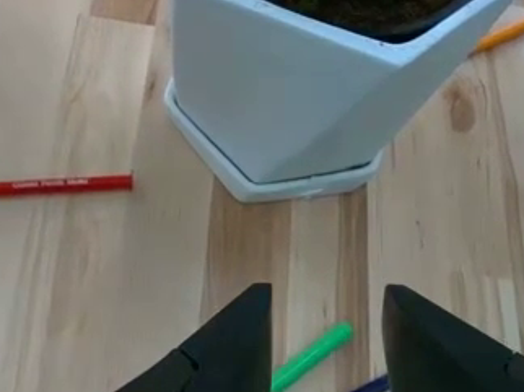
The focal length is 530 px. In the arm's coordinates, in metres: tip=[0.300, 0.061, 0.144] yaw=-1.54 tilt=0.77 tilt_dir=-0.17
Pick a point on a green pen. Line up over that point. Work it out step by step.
Green pen: at (305, 361)
Where the gripper would land: (251, 385)
Gap right in the picture ≈ 0.025 m
Gap up in the picture ≈ 0.011 m
Picture right, in the arm's axes = (cos(yaw), sin(yaw)) = (cos(-1.54), sin(-1.54)) = (0.031, -1.000)
Picture up, in the arm's axes = (-sin(yaw), cos(yaw)) = (1.000, 0.031)
Move = gap right × picture right + gap up × picture up = 0.025 × (0.031, -1.000) + 0.011 × (1.000, 0.031) = (0.012, -0.025) m
Target = tip + move = (0.300, 0.061) + (0.012, -0.025) = (0.312, 0.036) m
Length of the move = √(0.012² + (-0.025)²) = 0.028 m
Lined up before the move (within 0.02 m)? 0.028 ≥ 0.02, so no
